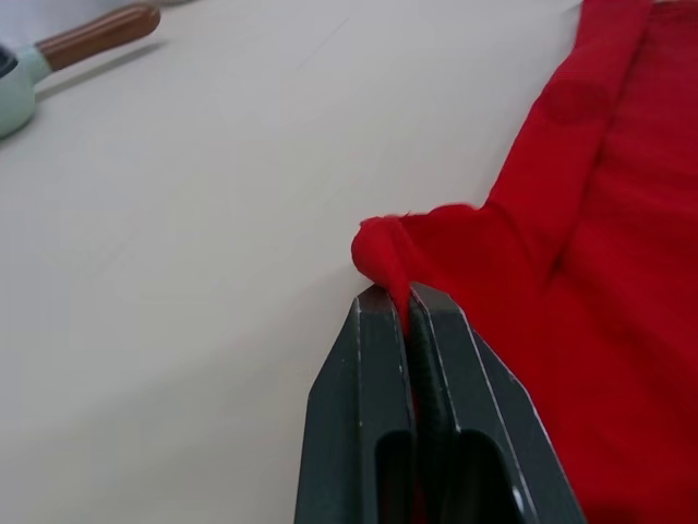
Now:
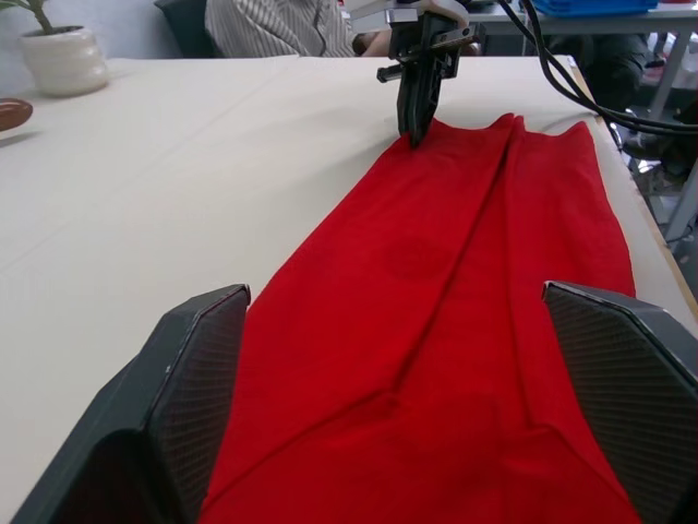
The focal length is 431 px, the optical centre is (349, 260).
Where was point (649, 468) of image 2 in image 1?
on the gripper
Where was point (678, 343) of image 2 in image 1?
on the gripper
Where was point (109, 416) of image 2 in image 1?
on the gripper
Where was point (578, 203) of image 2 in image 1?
out of view
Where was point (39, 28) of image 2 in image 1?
out of view
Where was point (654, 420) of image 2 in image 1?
on the gripper
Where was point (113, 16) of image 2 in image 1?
out of view
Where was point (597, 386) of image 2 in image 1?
on the gripper
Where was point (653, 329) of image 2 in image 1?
on the gripper
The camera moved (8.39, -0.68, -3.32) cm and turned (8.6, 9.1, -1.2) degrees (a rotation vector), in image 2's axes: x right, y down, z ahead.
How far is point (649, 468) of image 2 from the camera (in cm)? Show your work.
In image 1: it moves with the camera, so can't triangulate
Depth by eye ≈ 6.7 cm
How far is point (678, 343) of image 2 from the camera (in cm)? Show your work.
In image 1: it moves with the camera, so can't triangulate
Depth by eye ≈ 6.6 cm
